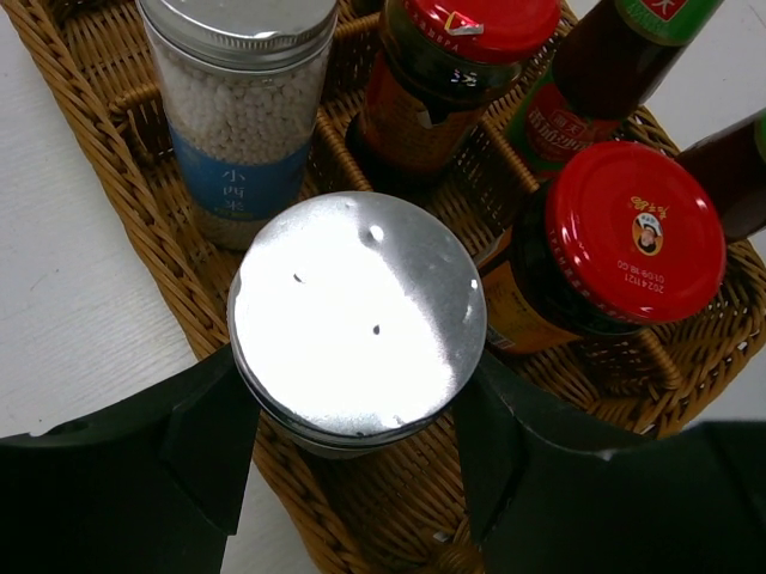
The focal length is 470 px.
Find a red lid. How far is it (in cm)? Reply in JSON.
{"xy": [634, 226], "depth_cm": 15.4}
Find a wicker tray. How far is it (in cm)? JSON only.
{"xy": [368, 514], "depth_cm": 23.6}
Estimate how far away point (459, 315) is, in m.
0.105
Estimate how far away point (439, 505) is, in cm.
8.9
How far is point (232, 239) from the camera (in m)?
0.244
